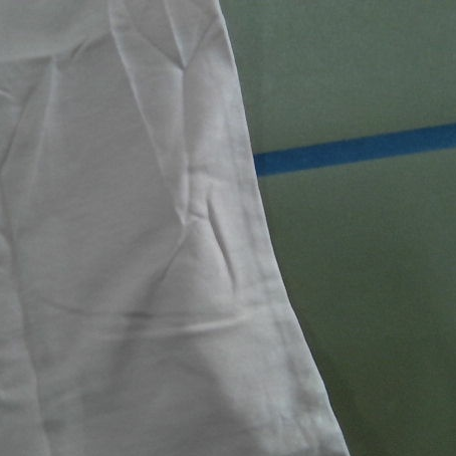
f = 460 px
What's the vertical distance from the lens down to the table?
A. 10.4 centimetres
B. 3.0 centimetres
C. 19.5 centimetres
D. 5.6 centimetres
C
